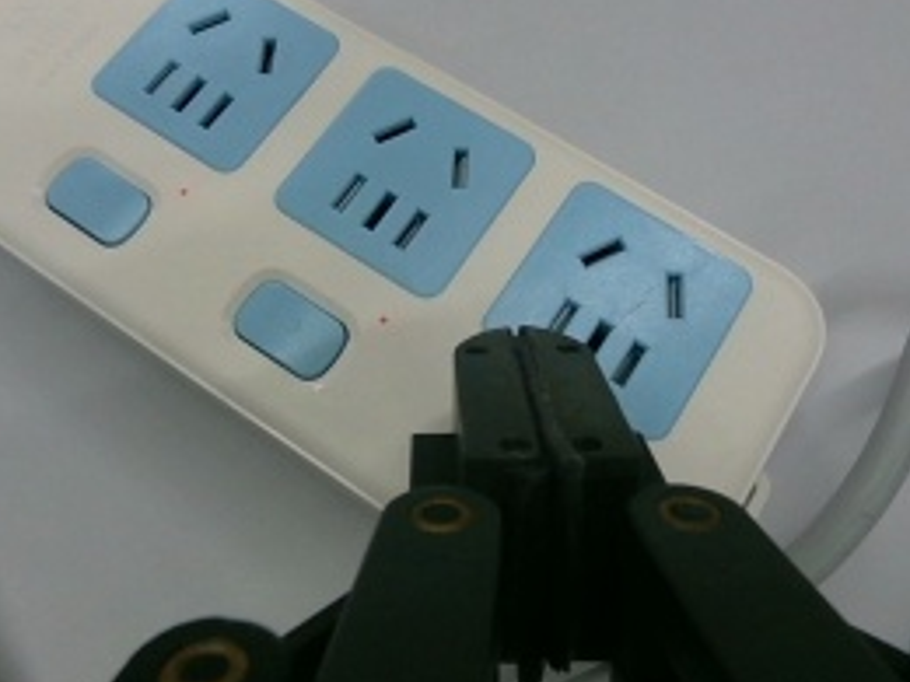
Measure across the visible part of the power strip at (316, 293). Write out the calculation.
Real size ≈ 6.9 cm
Opposite edges: (248, 415), (442, 74)
Size in the image = √((442 − 248)² + (415 − 74)²) = 392 px
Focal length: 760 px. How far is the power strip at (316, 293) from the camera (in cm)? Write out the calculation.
Distance from the camera = focal length × real size / size in the image = 760 × 6.9 / 392 = 13.4 cm
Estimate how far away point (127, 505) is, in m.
0.143
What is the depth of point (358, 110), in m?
0.133
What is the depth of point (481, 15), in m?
0.176
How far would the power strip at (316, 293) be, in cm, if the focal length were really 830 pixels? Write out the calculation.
Distance from the camera = focal length × real size / size in the image = 830 × 6.9 / 392 = 14.6 cm
